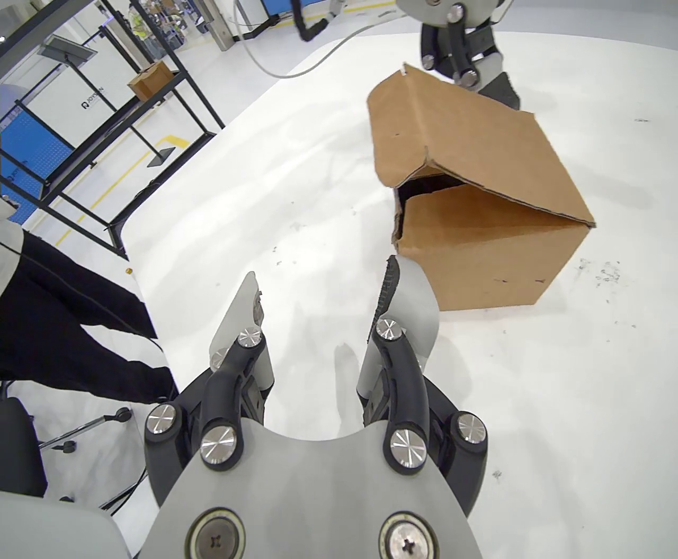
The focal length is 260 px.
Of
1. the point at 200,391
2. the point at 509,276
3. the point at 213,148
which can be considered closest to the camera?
the point at 200,391

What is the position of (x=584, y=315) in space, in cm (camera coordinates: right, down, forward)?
(16.1, 3.1, 14.6)

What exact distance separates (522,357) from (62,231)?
150.71 inches

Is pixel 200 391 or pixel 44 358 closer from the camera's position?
pixel 200 391

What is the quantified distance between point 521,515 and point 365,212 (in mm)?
240

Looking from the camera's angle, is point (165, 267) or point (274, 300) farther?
point (165, 267)

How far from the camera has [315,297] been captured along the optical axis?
23.0 cm

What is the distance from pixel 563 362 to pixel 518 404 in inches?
1.44

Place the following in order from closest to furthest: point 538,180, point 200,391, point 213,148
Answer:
point 200,391, point 538,180, point 213,148

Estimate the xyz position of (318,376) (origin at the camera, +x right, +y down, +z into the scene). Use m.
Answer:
(-0.006, 0.083, 0.192)

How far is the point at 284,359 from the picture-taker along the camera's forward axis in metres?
0.210

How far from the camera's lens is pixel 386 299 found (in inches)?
3.74

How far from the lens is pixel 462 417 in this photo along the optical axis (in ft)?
0.224

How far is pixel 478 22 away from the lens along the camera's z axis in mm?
134

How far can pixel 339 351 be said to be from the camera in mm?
196

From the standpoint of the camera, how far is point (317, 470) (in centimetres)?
5.4

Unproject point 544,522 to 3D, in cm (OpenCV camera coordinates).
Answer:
(11.0, 12.7, 10.8)

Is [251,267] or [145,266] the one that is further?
[145,266]

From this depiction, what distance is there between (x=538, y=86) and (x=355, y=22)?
8.985ft

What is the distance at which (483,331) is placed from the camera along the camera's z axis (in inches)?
6.49

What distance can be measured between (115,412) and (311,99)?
4.963ft

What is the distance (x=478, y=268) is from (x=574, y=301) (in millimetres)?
86

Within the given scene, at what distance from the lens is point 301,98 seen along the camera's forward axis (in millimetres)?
444
